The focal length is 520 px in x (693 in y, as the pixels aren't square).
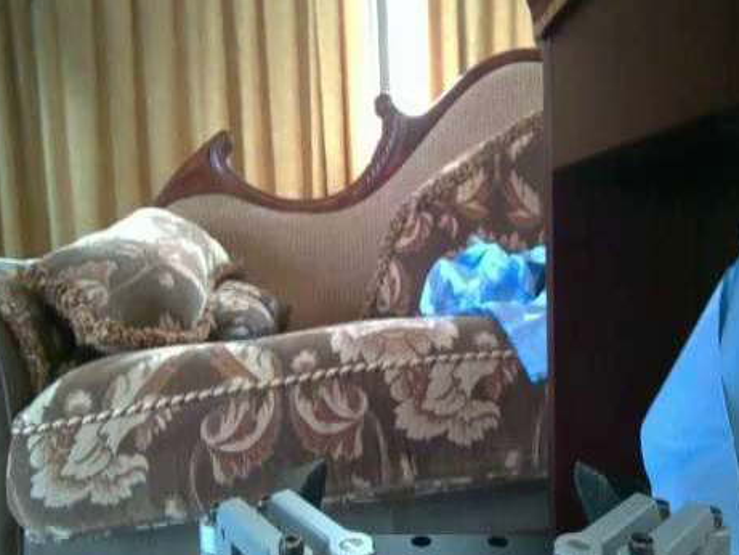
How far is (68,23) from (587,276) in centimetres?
259.4

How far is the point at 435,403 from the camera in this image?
0.90m

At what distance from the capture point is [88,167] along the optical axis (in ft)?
8.20

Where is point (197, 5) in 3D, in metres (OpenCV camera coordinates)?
(-0.749, -0.900, 2.414)

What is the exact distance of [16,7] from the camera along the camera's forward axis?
2485 millimetres

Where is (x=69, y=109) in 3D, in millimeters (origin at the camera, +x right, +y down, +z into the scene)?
(-1335, -561, 2489)

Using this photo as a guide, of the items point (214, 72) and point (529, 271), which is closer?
point (529, 271)

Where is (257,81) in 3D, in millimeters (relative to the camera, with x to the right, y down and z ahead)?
(-502, -670, 2457)

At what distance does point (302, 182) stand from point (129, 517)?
170.2 centimetres

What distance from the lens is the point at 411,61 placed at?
245.5 centimetres

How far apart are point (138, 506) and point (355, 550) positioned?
88.9 cm

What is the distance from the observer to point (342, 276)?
1741 mm

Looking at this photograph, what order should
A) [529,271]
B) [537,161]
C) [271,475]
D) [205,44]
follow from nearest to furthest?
[271,475]
[529,271]
[537,161]
[205,44]

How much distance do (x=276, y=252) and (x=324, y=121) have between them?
80.5 cm

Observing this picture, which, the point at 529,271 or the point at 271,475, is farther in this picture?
the point at 529,271

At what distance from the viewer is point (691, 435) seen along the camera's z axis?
242mm

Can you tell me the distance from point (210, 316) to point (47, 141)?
64.37 inches

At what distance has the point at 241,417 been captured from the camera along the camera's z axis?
908 mm

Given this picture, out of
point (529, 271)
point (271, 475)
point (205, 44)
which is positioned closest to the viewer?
point (271, 475)

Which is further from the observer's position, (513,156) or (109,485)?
(513,156)

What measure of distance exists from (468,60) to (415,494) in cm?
187.4

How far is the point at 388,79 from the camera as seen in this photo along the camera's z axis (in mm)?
2469

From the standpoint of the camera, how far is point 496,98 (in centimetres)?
187.9
